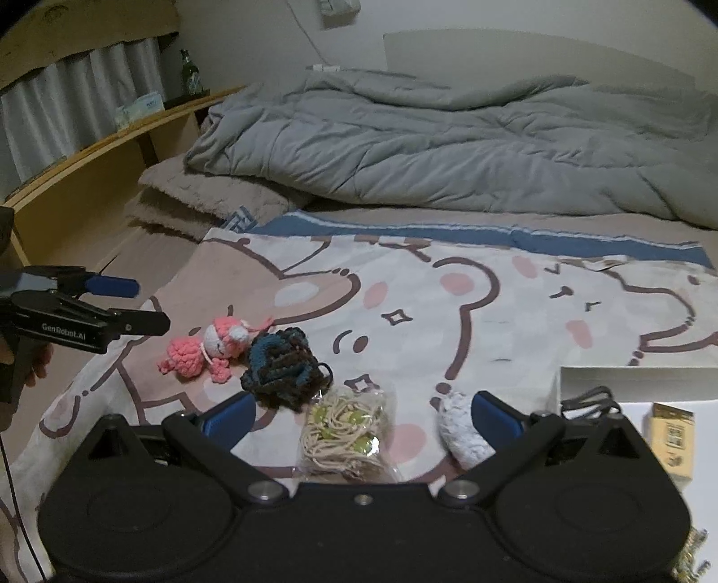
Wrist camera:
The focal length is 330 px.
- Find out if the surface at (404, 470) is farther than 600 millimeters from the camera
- No.
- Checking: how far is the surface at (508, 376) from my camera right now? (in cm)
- 30.4 centimeters.
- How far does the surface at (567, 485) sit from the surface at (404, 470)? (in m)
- 0.223 meters.
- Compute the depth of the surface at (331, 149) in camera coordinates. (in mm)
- 623 millimeters.
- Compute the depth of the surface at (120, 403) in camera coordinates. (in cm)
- 34.2 centimeters.
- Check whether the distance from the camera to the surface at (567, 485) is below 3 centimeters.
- No.
